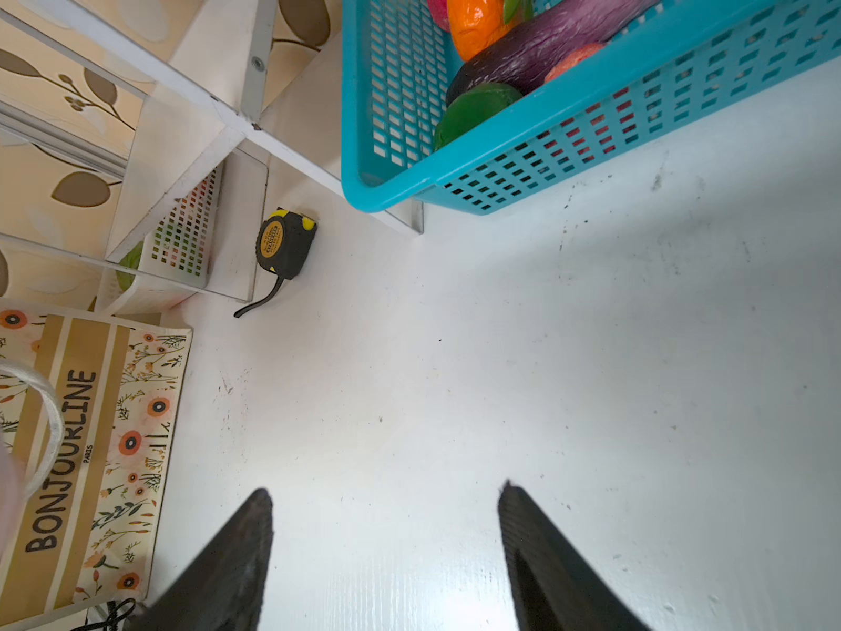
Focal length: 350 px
Must the end effector translate rightward to align with the tape measure located at column 285, row 241? Nope.
tcp to the tape measure located at column 285, row 241 along the approach axis, how far
(in inches) Just the number. 12.6
